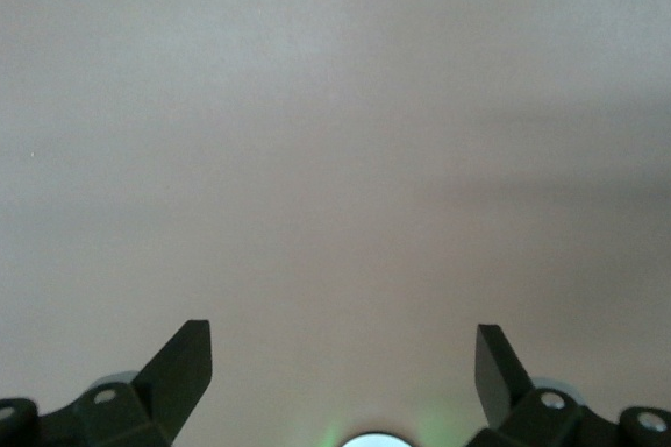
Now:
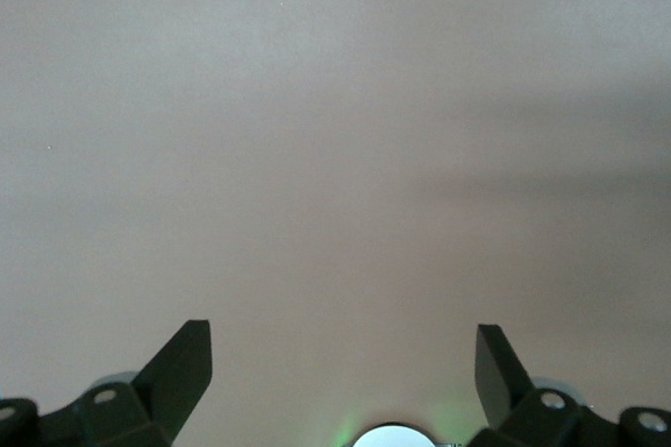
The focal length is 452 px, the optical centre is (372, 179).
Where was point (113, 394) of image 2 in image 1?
on the gripper
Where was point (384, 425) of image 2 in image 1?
[368, 433]
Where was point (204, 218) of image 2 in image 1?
[185, 224]
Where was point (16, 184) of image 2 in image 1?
[1, 191]
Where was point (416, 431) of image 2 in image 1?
[400, 440]
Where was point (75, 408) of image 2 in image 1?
on the gripper
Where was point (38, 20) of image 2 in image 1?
[21, 29]
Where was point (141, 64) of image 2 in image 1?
[122, 72]
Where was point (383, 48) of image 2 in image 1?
[361, 54]
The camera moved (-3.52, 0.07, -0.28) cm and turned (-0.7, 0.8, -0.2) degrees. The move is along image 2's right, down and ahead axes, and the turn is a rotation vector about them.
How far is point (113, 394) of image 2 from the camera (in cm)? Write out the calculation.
In image 1: it moves with the camera, so can't triangulate
Depth ≈ 10.4 cm
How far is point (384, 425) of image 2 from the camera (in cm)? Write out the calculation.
In image 1: (368, 433)
Lens distortion: small
With the camera's turn undone = (368, 433) rotated by (0.7, -0.8, 0.2) degrees = (361, 426)
Shift in x = 361 - 384 = -23 px
Pixels from centre = 361 - 372 = -11 px
Depth = (focal length * move right - pixels from centre * move ahead) / shift = (452 * (-3.52) - (-11) * (-0.28)) / (-23) = (-1591.04 - 3.08) / (-23) = -1594.12 / (-23) = 69.3 cm
